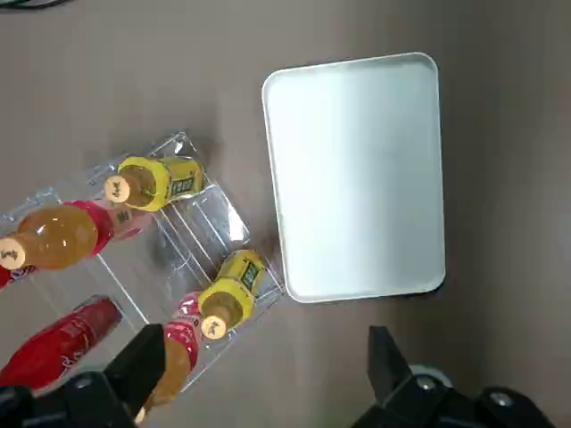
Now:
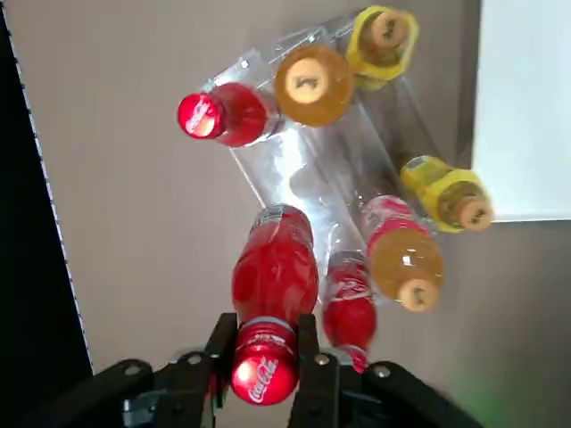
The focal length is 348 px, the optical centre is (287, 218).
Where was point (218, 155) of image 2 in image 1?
hidden
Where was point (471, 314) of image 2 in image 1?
[308, 384]
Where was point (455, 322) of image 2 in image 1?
[296, 392]
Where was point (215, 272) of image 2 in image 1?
hidden
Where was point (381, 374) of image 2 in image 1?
on the gripper
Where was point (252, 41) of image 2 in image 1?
[87, 158]
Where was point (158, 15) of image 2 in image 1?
[3, 137]
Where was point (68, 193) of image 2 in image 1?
out of view
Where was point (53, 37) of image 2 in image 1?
out of view
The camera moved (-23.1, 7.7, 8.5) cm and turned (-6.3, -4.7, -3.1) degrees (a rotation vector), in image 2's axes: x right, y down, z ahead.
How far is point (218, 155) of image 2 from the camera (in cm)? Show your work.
Match in image 1: hidden, so can't triangulate
Depth ≈ 56.2 cm
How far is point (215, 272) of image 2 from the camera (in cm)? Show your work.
Match in image 1: hidden, so can't triangulate
Depth ≈ 62.5 cm
